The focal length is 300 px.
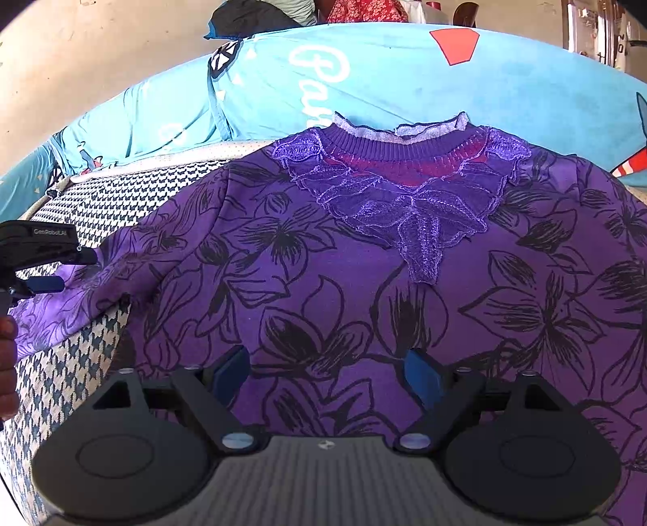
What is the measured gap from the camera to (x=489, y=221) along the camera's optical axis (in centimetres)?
20.8

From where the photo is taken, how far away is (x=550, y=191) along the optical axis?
20.0 cm

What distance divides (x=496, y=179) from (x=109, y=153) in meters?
0.757

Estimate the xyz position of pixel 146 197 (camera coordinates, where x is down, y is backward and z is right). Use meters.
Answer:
(-0.122, -0.369, -0.260)

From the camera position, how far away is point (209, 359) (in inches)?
6.80

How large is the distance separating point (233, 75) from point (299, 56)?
0.358ft

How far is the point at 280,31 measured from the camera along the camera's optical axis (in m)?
0.326

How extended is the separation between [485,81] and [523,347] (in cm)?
29.8

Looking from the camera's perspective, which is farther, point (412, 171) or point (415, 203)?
point (412, 171)

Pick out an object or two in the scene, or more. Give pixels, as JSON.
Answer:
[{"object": "pale wall", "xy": [101, 60]}]

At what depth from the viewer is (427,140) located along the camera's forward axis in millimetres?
283

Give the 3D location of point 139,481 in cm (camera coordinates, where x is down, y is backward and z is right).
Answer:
(3.6, -3.8, -3.4)

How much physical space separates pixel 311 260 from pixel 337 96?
0.247m

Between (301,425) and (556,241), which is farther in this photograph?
(556,241)

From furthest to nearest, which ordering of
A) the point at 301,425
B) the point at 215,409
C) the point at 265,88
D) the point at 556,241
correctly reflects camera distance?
the point at 265,88 → the point at 556,241 → the point at 301,425 → the point at 215,409

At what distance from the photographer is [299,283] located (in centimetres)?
20.0

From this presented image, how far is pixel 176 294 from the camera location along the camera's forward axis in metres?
0.210

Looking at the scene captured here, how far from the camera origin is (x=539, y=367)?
13.1cm
